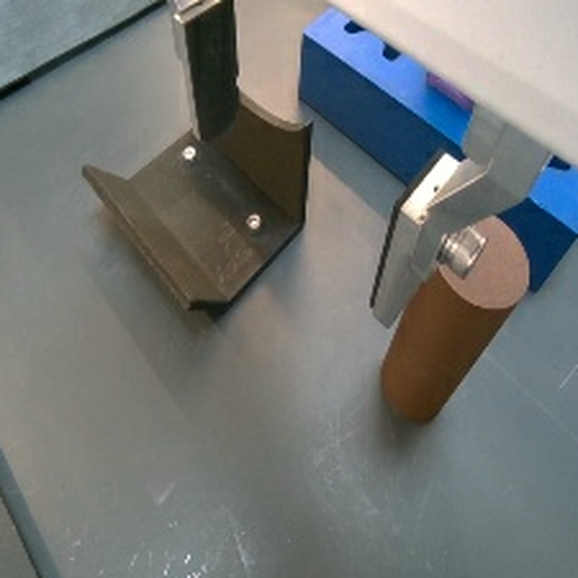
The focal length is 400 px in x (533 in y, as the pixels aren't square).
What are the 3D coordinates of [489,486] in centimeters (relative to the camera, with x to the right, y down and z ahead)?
(11.3, 8.4, 23.1)

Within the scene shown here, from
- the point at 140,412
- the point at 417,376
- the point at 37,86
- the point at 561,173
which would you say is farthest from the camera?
the point at 37,86

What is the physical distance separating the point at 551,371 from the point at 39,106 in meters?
0.44

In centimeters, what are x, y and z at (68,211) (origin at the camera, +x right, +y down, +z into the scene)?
(-17.1, -4.5, 30.2)

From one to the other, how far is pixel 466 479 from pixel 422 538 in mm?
38

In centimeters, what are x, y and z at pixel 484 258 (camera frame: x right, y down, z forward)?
(8.3, -1.0, 17.2)

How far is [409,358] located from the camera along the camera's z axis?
8.38 inches

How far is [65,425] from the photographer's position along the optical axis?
235 millimetres

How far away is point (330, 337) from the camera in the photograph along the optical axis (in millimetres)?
266

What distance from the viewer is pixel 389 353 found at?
0.24m

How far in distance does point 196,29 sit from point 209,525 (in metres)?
0.18

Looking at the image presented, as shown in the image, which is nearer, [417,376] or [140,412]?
[417,376]

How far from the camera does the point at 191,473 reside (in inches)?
8.95

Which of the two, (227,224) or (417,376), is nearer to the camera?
(417,376)

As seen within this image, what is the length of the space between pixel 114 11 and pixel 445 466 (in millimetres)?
427

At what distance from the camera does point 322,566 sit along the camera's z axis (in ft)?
0.69

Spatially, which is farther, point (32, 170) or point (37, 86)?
point (37, 86)

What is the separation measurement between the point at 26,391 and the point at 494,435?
0.29 meters

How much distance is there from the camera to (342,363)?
0.849 ft

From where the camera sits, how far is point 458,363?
0.633ft

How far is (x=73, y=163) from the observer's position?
32.3 centimetres

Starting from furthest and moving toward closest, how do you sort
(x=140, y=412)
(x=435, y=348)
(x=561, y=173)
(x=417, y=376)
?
(x=561, y=173), (x=140, y=412), (x=417, y=376), (x=435, y=348)

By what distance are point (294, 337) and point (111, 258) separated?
14.0 cm
